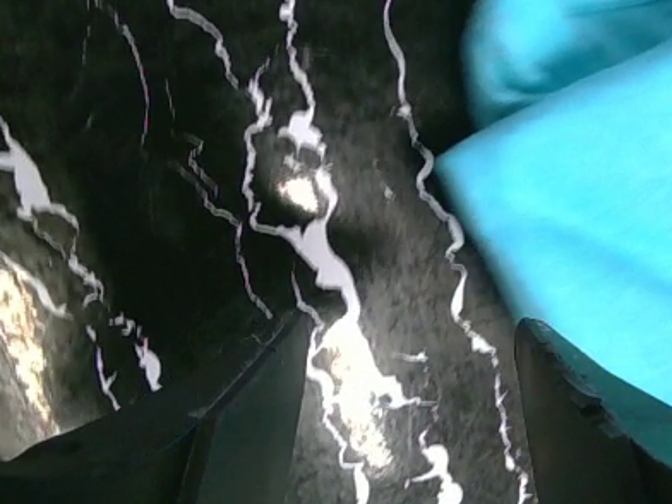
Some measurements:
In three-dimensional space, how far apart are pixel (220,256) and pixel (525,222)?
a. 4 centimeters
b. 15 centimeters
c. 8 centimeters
c
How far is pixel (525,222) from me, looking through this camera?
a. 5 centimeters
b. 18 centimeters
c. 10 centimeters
b
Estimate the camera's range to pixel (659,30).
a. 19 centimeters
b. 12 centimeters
a
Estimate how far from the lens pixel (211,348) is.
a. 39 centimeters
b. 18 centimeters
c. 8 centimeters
b
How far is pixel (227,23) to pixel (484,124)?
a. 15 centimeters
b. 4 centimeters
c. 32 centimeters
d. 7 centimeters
d
